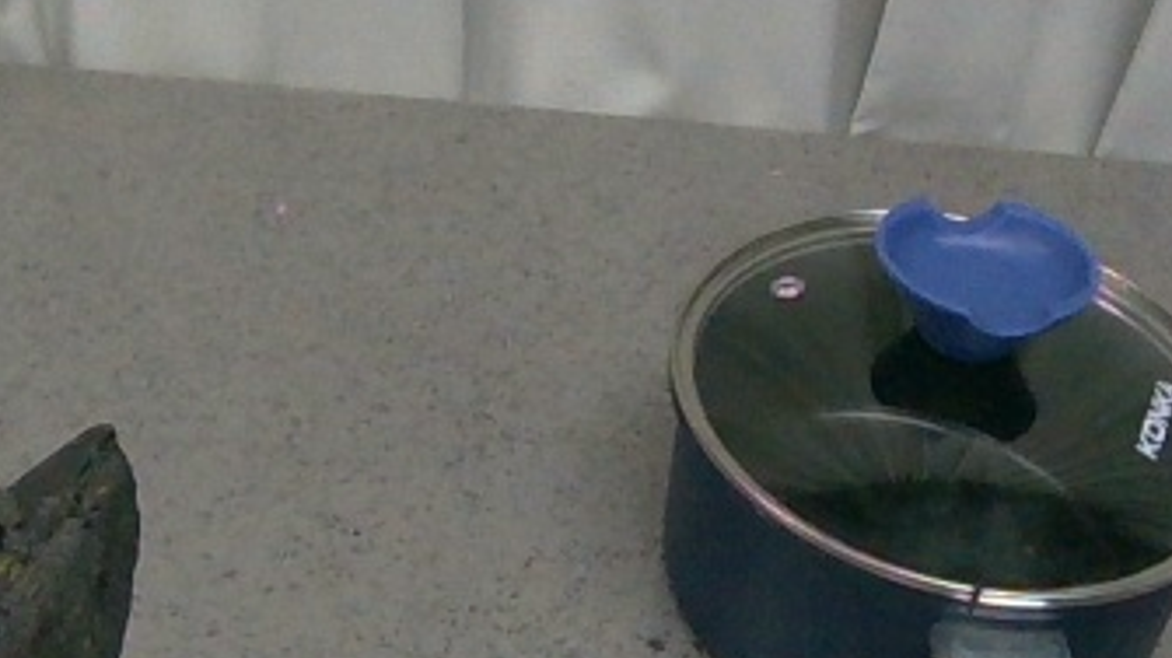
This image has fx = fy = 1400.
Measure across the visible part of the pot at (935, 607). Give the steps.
Real size ≈ 13.5 cm
Opposite edges: (688, 622), (1160, 631)
Size in pixels = sqrt((1160 - 688)^2 + (631 - 622)^2) = 472 px
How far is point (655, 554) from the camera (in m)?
0.474
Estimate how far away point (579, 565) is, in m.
0.467
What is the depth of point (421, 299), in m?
0.586
